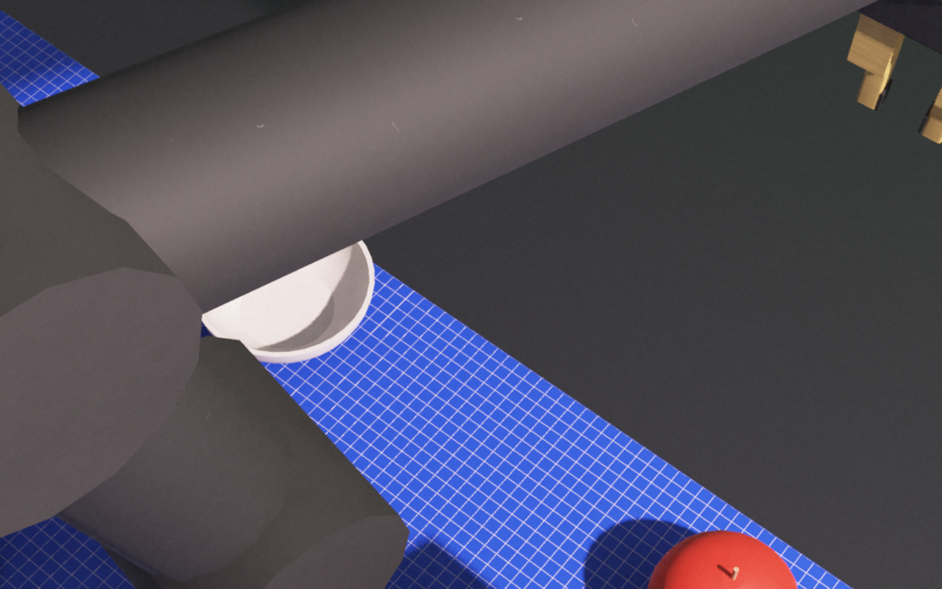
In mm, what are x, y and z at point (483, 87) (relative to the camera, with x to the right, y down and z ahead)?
(4, -67, 531)

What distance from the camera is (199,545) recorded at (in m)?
0.63

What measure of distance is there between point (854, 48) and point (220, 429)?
47.8 cm

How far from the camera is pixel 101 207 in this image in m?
0.47

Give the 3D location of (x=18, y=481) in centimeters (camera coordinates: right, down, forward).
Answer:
(-13.2, 5.4, 47.7)

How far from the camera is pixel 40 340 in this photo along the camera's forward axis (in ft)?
1.44

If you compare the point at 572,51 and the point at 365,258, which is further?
the point at 365,258

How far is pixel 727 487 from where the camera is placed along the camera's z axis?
1624 millimetres

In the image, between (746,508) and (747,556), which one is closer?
(747,556)

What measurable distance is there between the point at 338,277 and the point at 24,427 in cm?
54.2

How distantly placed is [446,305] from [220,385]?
113.8 centimetres

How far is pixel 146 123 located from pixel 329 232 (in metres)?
0.07

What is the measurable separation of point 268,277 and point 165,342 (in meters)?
0.05

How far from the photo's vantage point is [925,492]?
162.5 cm

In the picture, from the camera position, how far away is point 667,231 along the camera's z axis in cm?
180.0

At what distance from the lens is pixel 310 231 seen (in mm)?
512

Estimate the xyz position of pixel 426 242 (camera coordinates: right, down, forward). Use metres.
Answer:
(-0.048, -0.056, 1.786)

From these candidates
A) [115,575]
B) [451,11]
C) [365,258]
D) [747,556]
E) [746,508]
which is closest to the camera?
[451,11]

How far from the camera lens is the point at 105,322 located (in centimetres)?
45.4

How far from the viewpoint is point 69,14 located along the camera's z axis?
1967 mm

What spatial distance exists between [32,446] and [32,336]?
0.05m

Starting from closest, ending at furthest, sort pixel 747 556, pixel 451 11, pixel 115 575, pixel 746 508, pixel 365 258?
pixel 451 11 → pixel 747 556 → pixel 115 575 → pixel 365 258 → pixel 746 508
